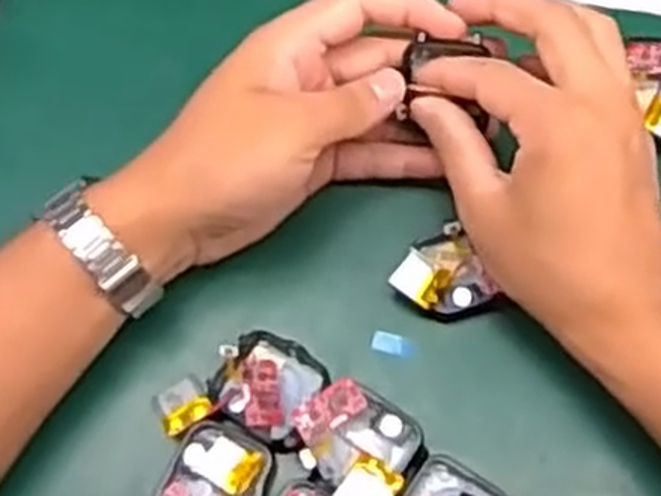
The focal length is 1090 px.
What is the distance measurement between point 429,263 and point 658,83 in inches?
5.28

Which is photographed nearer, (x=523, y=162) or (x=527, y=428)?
(x=523, y=162)

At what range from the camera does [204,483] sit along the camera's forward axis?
43.1 centimetres

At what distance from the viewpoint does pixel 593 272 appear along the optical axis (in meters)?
0.390

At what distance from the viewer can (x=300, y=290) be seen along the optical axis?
0.464 meters

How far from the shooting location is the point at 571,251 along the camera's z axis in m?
0.392

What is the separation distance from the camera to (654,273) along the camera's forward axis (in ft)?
1.287

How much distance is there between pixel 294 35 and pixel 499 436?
7.05 inches

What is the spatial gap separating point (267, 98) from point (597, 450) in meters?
0.190

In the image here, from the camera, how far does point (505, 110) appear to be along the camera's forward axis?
1.318ft

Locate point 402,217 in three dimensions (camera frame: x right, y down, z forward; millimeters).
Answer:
(31, -13, 468)

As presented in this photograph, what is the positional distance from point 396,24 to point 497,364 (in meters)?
0.144

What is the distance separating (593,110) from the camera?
0.385 metres

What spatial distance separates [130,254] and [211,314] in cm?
5.6

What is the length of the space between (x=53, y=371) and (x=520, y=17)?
223 mm

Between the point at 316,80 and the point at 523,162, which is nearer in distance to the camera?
the point at 523,162

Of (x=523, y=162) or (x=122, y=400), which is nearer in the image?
(x=523, y=162)

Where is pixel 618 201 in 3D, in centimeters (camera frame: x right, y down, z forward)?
(10.4, -1.7, 38.9)

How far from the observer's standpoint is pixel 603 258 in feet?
1.276

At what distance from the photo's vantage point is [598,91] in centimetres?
40.0

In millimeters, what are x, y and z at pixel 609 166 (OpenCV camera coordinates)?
(101, -29, 388)
